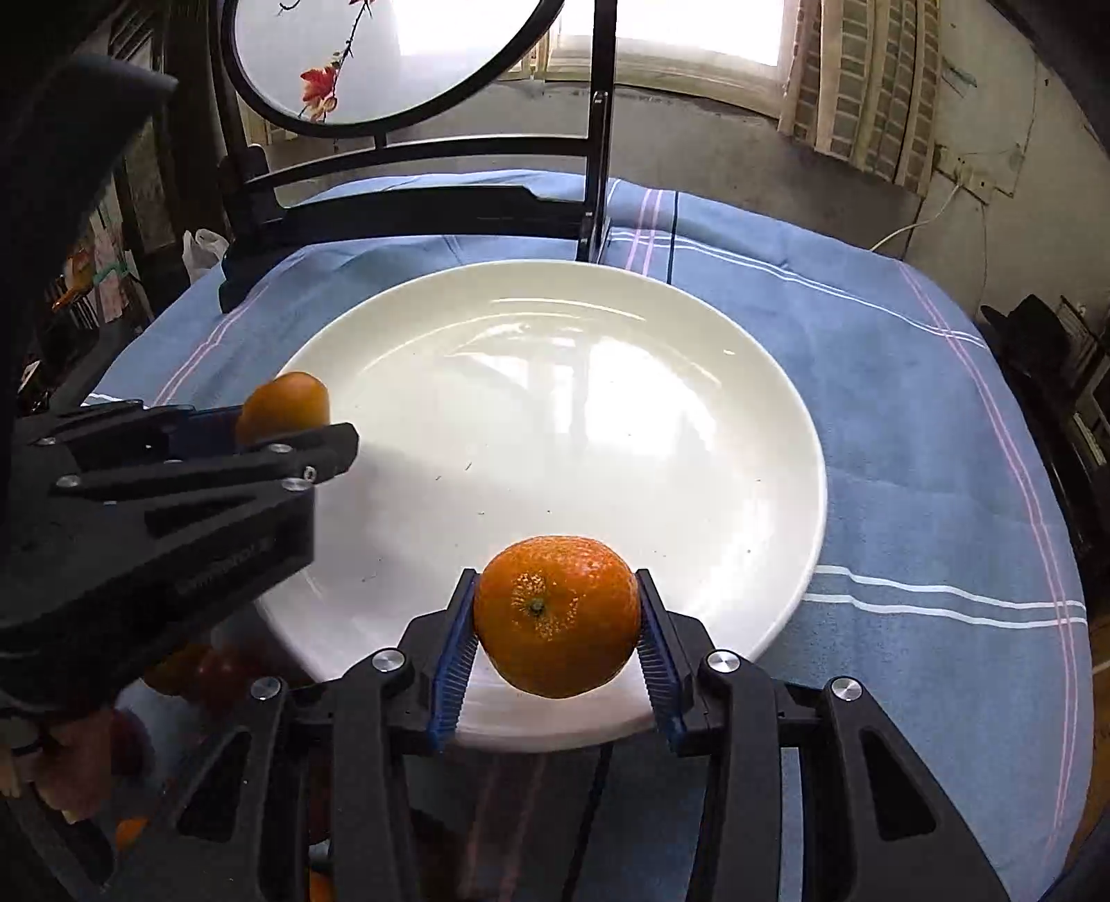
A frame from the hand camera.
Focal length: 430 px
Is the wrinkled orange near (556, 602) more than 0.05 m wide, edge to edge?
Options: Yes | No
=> No
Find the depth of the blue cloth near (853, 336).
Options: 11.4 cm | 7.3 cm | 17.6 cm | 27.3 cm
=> 27.3 cm
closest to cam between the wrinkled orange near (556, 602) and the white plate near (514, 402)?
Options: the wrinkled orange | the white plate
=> the wrinkled orange
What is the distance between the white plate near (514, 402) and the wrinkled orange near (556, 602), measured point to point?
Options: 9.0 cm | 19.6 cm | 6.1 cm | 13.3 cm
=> 13.3 cm
